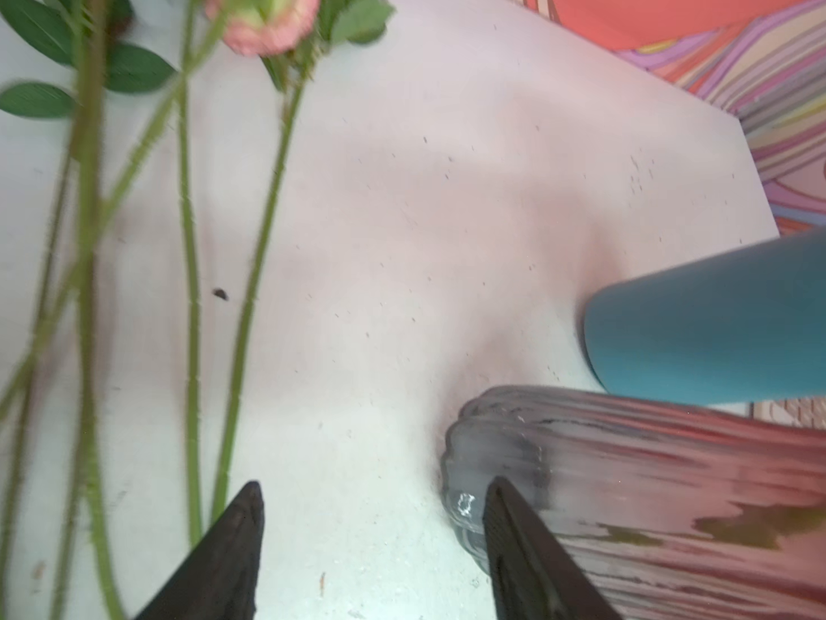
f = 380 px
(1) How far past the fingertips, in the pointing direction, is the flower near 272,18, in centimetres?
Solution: The forward offset of the flower near 272,18 from the gripper's fingertips along the tool axis is 22.7 centimetres.
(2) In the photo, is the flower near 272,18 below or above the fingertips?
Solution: In the photo, the flower near 272,18 is above the fingertips.
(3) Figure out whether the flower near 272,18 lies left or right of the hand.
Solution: Relative to the end effector, the flower near 272,18 falls on the left.
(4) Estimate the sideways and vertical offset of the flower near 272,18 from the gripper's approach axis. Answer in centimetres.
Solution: To line the gripper up with the flower near 272,18 in its own frame, it should move 6.3 centimetres to the left and 12.2 centimetres up.
